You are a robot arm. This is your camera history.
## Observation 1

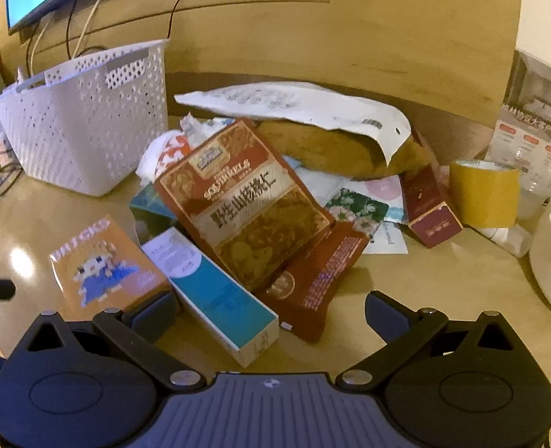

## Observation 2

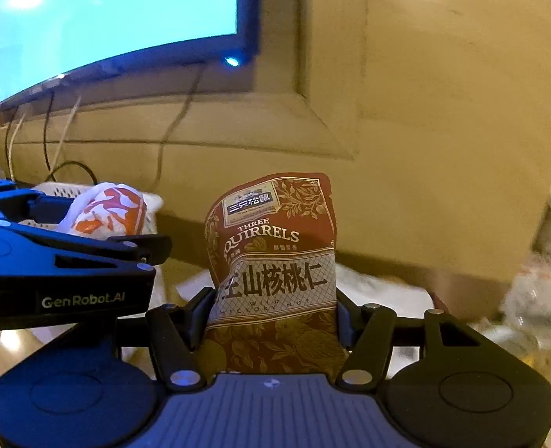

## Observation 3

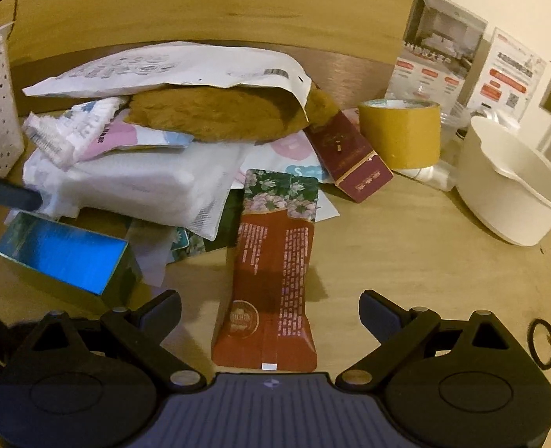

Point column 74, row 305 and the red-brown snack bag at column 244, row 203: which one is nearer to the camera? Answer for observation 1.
point column 74, row 305
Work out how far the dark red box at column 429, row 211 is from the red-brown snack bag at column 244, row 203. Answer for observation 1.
approximately 6.4 in
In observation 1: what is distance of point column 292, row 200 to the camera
approximately 9.3 in
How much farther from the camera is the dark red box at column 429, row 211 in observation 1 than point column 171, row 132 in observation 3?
1.8 in
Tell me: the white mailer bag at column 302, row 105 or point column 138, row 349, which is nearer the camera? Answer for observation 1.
point column 138, row 349
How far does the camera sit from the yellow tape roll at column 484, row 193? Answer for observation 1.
approximately 9.2 in
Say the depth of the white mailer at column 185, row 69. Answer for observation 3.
approximately 7.4 in
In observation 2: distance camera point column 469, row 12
approximately 6.9 in
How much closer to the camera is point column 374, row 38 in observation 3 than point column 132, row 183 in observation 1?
2.5 in
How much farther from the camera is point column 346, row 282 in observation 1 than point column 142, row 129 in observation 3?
1.9 in
